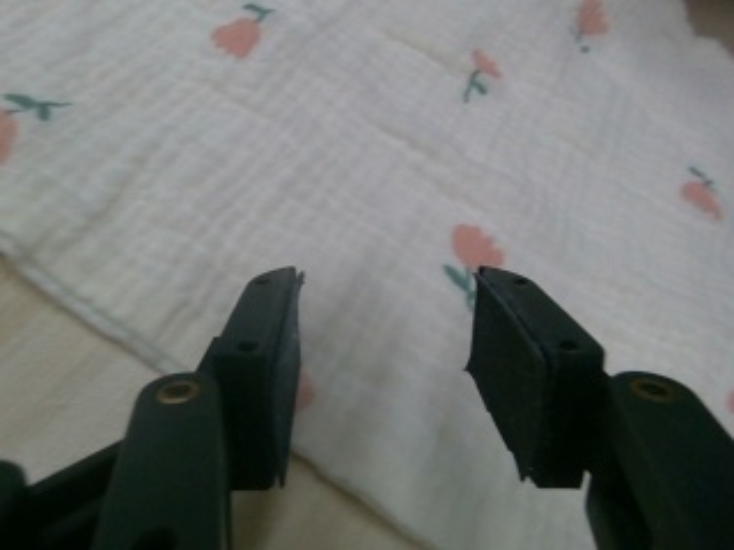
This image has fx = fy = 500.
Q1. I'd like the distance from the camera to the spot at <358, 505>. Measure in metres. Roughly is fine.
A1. approx. 0.11 metres

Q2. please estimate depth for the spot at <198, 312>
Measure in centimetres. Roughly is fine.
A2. approx. 12 centimetres

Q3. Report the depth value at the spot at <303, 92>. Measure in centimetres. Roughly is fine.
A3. approx. 16 centimetres

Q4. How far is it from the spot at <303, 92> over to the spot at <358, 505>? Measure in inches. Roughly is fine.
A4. approx. 5 inches

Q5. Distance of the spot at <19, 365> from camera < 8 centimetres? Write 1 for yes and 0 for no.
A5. 0

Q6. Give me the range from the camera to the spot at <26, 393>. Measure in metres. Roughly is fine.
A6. approx. 0.10 metres

